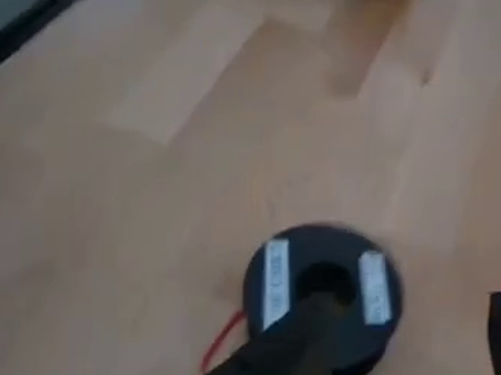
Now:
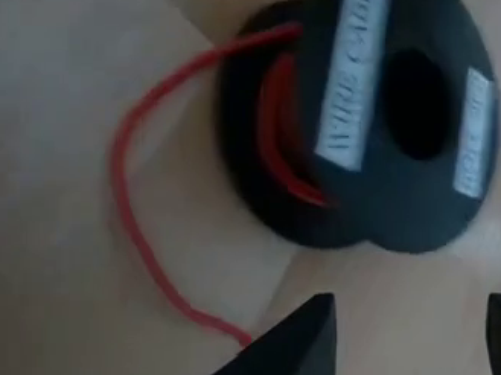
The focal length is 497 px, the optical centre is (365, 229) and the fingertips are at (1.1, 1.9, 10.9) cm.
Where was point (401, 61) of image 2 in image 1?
[307, 272]
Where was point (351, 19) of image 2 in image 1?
[271, 269]
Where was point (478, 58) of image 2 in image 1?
[365, 247]
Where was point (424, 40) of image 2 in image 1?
[319, 256]
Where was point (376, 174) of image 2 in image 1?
[315, 324]
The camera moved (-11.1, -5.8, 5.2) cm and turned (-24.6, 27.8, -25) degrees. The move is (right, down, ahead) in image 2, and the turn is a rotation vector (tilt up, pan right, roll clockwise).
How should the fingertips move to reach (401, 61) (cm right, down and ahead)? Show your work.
Match in image 1: (307, 272)
Lens distortion: small
Without the rotation = (307, 272) rotated by (24.6, -27.8, 25) degrees = (50, -64)
Disparity in x = 50 − 401 = -351 px
Pixels from centre = 50 − 365 = -315 px
Depth = (focal length × move right − pixels from centre × move ahead) ÷ disparity = (497 × (-11.1) − (-315) × 5.2) ÷ (-351) = (-5516.7 − (-1638)) ÷ (-351) = -3878.7 ÷ (-351) = 11.1 cm
Right of the camera = (x − centre x) × depth ÷ focal length = (401 − 365) × 11.1 ÷ 497 = 0.8 cm
Down from the camera = (y − centre y) × depth ÷ focal length = (61 − 229) × 11.1 ÷ 497 = -3.8 cm
From the fingertips = (right, down, depth) − fingertips = (0.8, -3.8, 11.1) − (1.1, 1.9, 10.9) = (-0.3, -5.7, 0.2) cm
Would closing now pinch that exact spot? no
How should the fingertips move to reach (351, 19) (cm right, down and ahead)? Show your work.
Match in image 1: (271, 269)
Lens distortion: small
Without the rotation = (271, 269) rotated by (24.6, -27.8, 25) degrees = (-5, -98)
Disparity in x = -5 − 351 = -356 px
Pixels from centre = -5 − 365 = -370 px
Depth = (focal length × move right − pixels from centre × move ahead) ÷ disparity = (497 × (-11.1) − (-370) × 5.2) ÷ (-356) = (-5516.7 − (-1924)) ÷ (-356) = -3592.7 ÷ (-356) = 10.1 cm
Right of the camera = (x − centre x) × depth ÷ focal length = (351 − 365) × 10.1 ÷ 497 = -0.3 cm
Down from the camera = (y − centre y) × depth ÷ focal length = (19 − 229) × 10.1 ÷ 497 = -4.3 cm
From the fingertips = (right, down, depth) − fingertips = (-0.3, -4.3, 10.1) − (1.1, 1.9, 10.9) = (-1.4, -6.2, -0.8) cm
Would closing now pinch that exact spot? no
